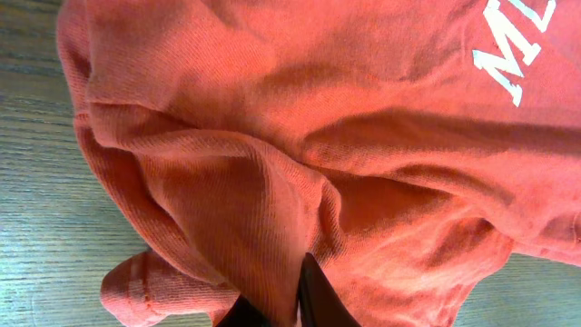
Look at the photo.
Between the point at [73, 296] and the point at [149, 50], the more distant from the lens is the point at [73, 296].
The image puts the point at [45, 89] at a depth of ten centimetres.
The point at [203, 199] appears at a camera distance of nine centimetres.
The camera's distance to the point at [409, 153] comes out to thirteen centimetres.
